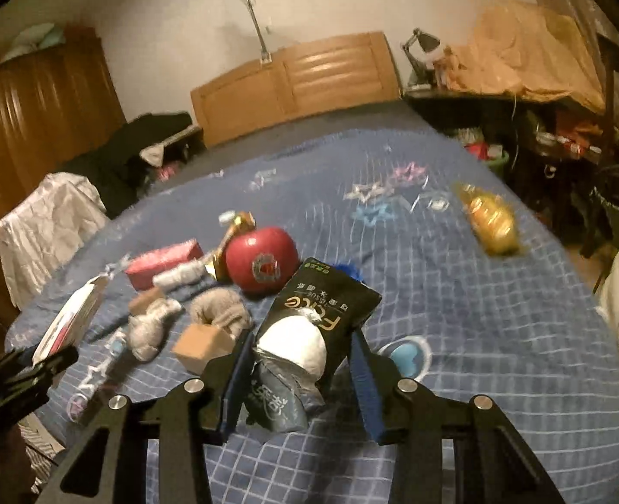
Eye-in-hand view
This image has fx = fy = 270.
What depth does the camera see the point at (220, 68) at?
about 1.604 m

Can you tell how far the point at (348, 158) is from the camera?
about 0.625 m

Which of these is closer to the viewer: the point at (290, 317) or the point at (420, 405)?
the point at (420, 405)

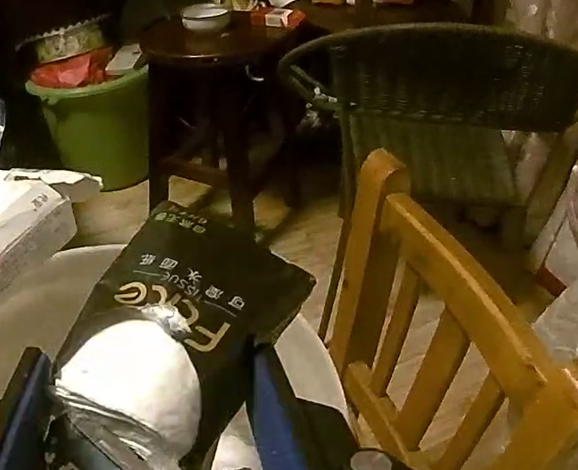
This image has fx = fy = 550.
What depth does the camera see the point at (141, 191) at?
about 1.361 m

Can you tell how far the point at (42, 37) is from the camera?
about 1.163 m

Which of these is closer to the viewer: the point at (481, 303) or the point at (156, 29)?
the point at (481, 303)

